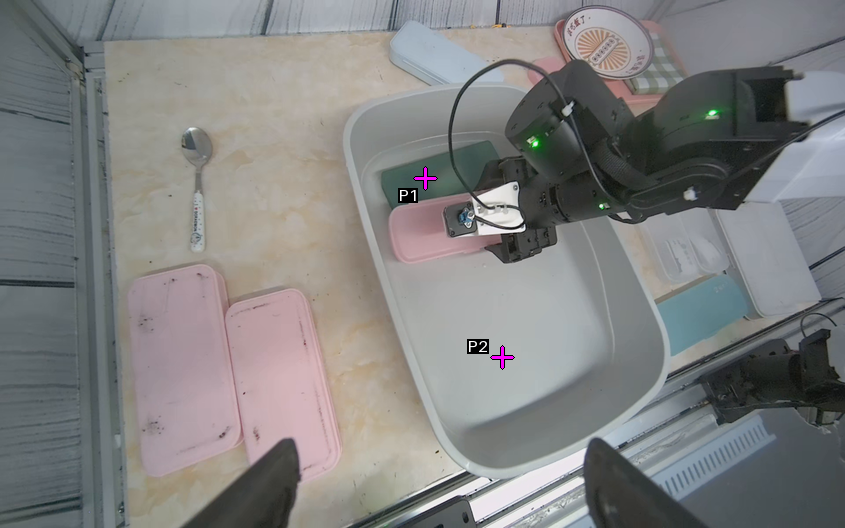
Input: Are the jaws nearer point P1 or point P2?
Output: point P2
